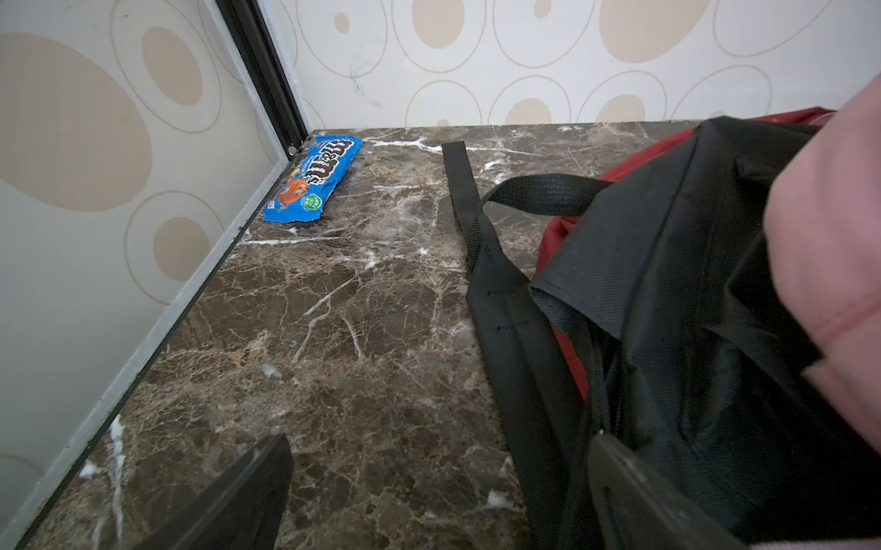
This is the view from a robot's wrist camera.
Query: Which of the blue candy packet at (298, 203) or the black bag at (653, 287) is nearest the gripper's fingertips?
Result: The black bag.
